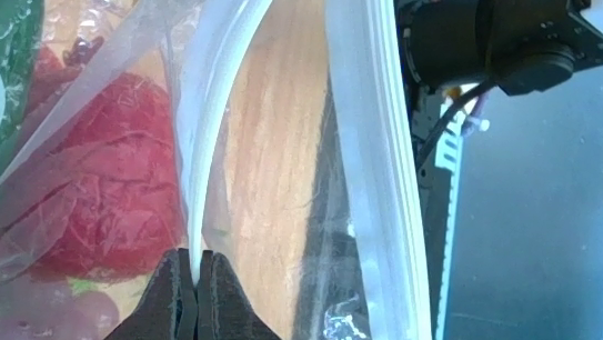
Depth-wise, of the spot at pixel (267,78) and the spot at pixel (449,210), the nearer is the spot at pixel (267,78).
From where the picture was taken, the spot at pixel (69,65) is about 6.6 inches away.
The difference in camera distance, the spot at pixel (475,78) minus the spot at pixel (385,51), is 14.3 inches.
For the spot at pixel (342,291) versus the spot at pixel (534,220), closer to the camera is the spot at pixel (342,291).
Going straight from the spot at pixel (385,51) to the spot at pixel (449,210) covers 17.8 inches.
